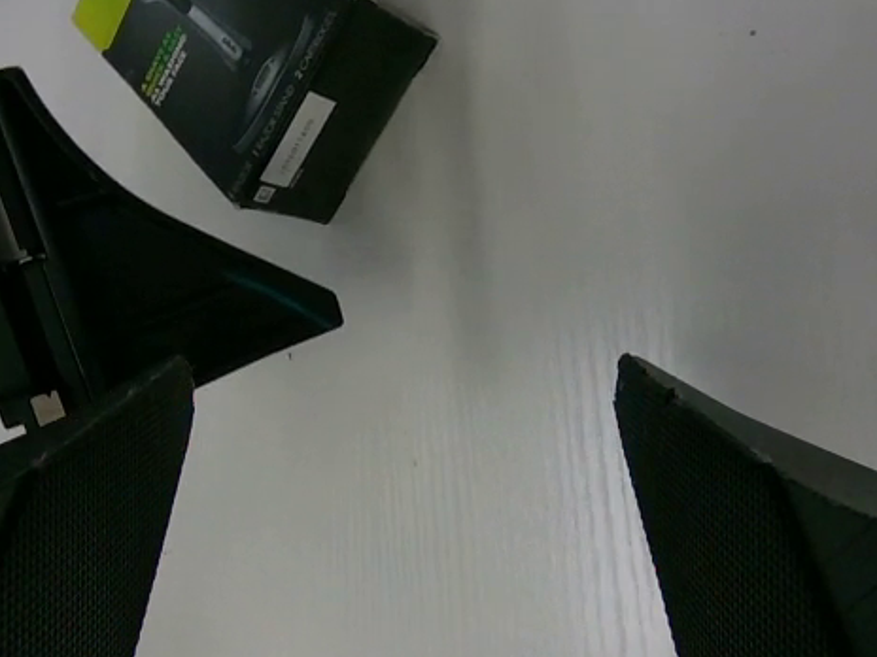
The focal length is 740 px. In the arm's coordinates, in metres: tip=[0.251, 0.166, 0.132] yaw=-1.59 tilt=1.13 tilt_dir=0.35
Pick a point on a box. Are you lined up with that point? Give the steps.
Box: at (271, 67)
Going straight down, the gripper lands at: (624, 371)
Error right in the image ≈ -0.112 m
Error up in the image ≈ 0.118 m
Image right, in the arm's axes = (cos(yaw), sin(yaw)) = (cos(-1.59), sin(-1.59)) = (-0.019, -1.000)
Image up, in the arm's axes = (-sin(yaw), cos(yaw)) = (1.000, -0.019)
Move = error right × image right + error up × image up = -0.112 × (-0.019, -1.000) + 0.118 × (1.000, -0.019) = (0.120, 0.110) m
Target = tip + move = (0.251, 0.166) + (0.120, 0.110) = (0.371, 0.276) m
Distance to move = √(0.120² + 0.110²) = 0.163 m
Lined up (within 0.02 m)? 0.163 ≥ 0.02, so no
